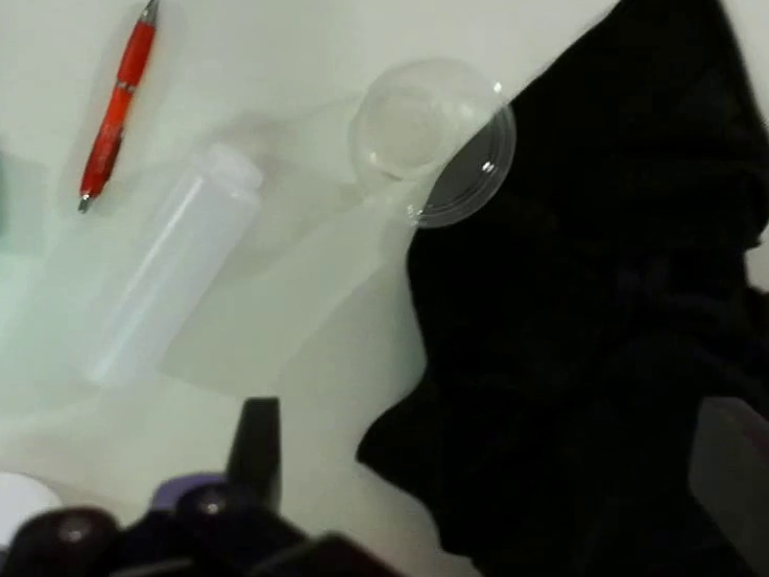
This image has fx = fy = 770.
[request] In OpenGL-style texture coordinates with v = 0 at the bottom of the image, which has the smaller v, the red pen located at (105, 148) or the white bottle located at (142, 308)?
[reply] The white bottle.
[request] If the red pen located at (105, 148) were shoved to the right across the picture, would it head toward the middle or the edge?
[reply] The middle.
